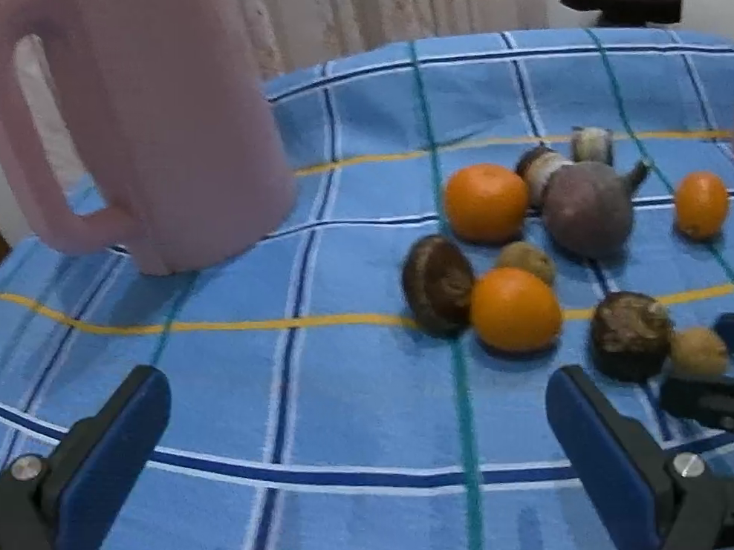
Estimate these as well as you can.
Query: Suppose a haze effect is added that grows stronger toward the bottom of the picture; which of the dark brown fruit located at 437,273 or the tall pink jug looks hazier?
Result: The dark brown fruit
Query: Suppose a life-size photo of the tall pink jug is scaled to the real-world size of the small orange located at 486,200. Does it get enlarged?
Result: No
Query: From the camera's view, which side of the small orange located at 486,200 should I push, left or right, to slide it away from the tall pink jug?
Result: Left
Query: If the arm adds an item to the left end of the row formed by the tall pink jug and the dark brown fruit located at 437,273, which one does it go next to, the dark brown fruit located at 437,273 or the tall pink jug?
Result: The tall pink jug
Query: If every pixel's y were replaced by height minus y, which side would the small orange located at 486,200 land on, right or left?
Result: Right
